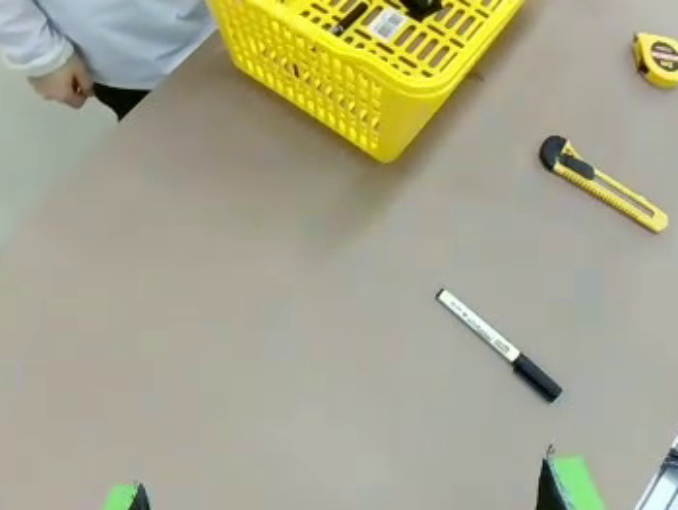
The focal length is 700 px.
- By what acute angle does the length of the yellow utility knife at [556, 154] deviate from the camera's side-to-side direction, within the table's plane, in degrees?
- 36°
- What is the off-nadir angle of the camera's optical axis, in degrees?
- 20°
